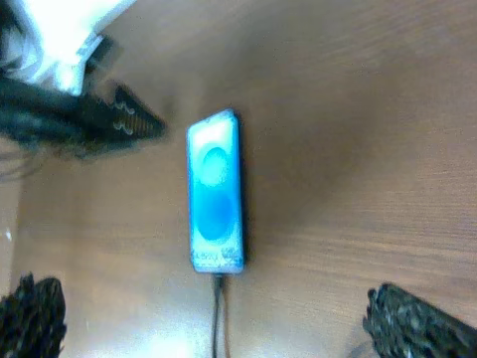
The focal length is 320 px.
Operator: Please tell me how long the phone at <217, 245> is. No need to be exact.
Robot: Roughly 17 cm at its longest.
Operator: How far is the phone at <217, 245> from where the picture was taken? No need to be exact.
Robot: Approximately 32 cm.
